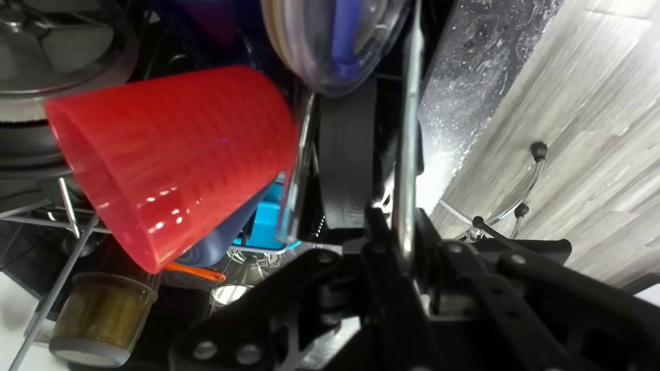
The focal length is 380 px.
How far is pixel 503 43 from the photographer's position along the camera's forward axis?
0.325 metres

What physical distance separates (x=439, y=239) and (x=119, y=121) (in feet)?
0.392

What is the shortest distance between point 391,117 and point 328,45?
0.051 m

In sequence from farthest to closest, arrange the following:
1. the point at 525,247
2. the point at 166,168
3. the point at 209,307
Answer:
the point at 525,247
the point at 209,307
the point at 166,168

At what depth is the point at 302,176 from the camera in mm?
173

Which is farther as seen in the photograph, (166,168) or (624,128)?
(624,128)

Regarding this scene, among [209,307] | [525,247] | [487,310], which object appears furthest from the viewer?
[525,247]

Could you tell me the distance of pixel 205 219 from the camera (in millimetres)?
154

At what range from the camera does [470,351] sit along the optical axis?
0.085 meters

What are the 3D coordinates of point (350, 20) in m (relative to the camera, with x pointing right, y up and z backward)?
(0.008, 0.064, -0.145)

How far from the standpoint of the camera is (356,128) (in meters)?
0.162

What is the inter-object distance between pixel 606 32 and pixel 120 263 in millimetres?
1486

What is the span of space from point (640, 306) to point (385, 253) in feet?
0.224

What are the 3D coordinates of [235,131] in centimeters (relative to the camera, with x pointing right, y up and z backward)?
(-3.9, 2.3, -15.7)

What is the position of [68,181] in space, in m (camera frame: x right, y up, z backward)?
(-0.181, 0.004, -0.264)

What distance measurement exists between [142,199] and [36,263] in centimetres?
67.6

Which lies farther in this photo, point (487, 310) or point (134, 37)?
point (134, 37)

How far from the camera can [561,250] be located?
4.343ft

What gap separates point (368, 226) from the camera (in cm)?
15.5

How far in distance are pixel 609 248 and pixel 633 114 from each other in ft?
3.759

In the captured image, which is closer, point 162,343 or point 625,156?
point 162,343

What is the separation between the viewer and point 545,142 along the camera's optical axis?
161.8 cm

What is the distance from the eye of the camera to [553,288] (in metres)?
0.108
